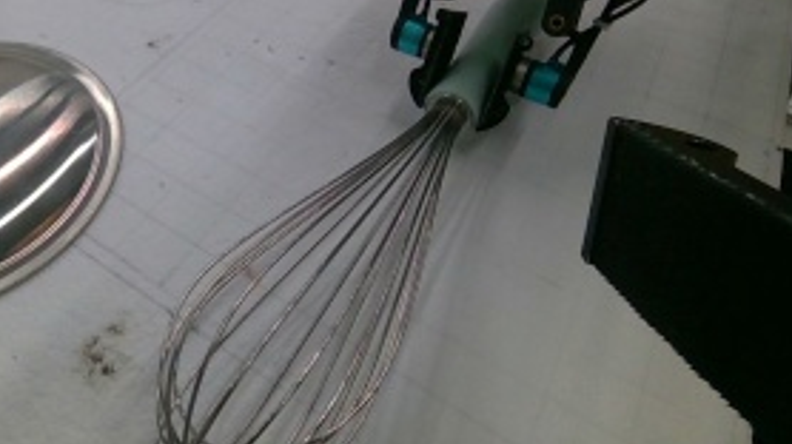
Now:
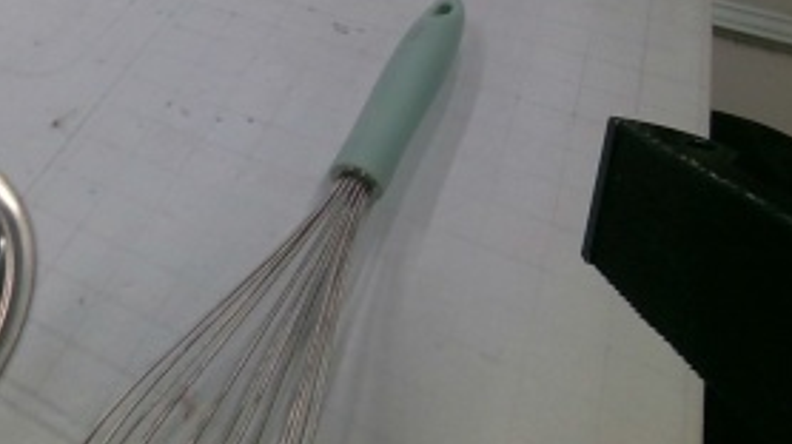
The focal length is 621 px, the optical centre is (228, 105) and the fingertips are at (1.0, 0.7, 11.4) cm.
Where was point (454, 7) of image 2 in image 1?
out of view
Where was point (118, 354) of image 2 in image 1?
[192, 231]
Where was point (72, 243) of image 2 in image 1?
[158, 138]
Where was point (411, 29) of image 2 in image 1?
out of view
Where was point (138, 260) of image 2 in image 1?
[217, 159]
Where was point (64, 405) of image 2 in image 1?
[138, 264]
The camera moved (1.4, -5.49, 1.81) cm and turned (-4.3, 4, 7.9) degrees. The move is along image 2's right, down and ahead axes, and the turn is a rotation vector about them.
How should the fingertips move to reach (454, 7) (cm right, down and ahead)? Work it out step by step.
Same point in image 1: out of view, so can't triangulate
Estimated depth ~ 29.3 cm
Right of the camera = (x - centre x) * depth / focal length = (454 - 228) * 29.3 / 621 = 10.7 cm
Down from the camera = (y - centre y) * depth / focal length = (7 - 105) * 29.3 / 621 = -4.6 cm
From the fingertips = (right, down, depth) - fingertips = (10.7, -4.6, 29.3) - (1.0, 0.7, 11.4) = (9.7, -5.3, 17.9) cm
Between the fingers? no
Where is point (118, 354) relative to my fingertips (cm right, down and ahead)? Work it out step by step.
Same point in image 1: (192, 231)
Lens distortion: small
Without the rotation = (192, 231) rotated by (4.3, -4, -7.9) degrees = (164, 190)
Shift in y = 190 - 354 = -164 px
Pixels from centre = 190 - 105 = 85 px
Depth = (focal length * move down - pixels from centre * move ahead) / shift = (621 * (-5.49) - 85 * 1.81) / (-164) = (-3409.29 - 153.85) / (-164) = -3563.14 / (-164) = 21.7 cm
Right of the camera = (x - centre x) * depth / focal length = (118 - 228) * 21.7 / 621 = -3.8 cm
Down from the camera = (y - centre y) * depth / focal length = (354 - 105) * 21.7 / 621 = 8.7 cm
From the fingertips = (right, down, depth) - fingertips = (-3.8, 8.7, 21.7) - (1.0, 0.7, 11.4) = (-4.8, 8.0, 10.3) cm
Between the fingers? no
